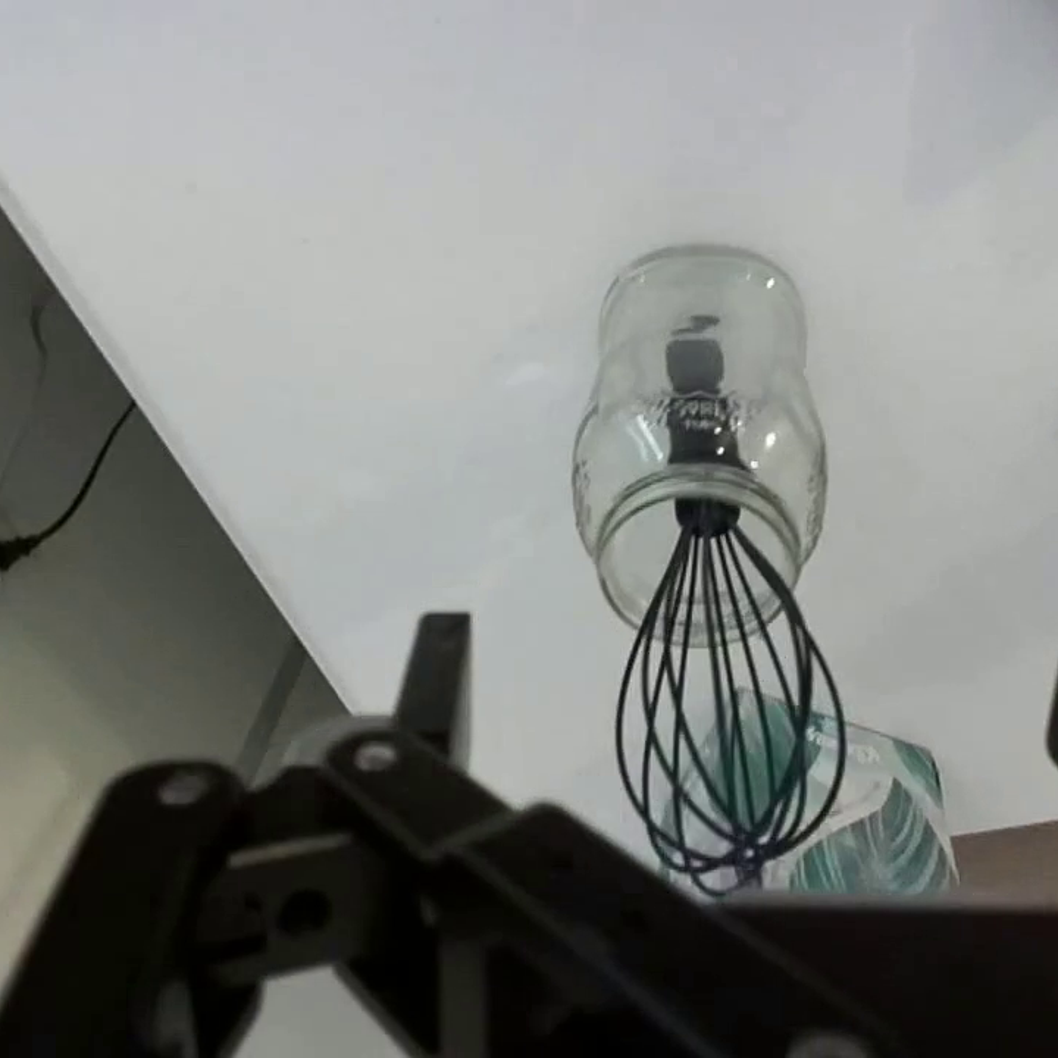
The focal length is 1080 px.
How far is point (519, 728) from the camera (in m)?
0.616
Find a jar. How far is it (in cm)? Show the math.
Pixel: (700, 428)
Edges: (575, 449), (815, 412)
Span in pixels = √((815 - 575)² + (449 - 412)²) = 243 px
True span ≈ 8.2 cm
Distance from the camera = focal length · true span / span in pixels = 1080 · 8.2 / 243 = 36.4 cm
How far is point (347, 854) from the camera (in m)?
0.111
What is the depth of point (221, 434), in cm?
52.6
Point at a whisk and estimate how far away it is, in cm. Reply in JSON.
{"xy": [686, 634], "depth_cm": 33.2}
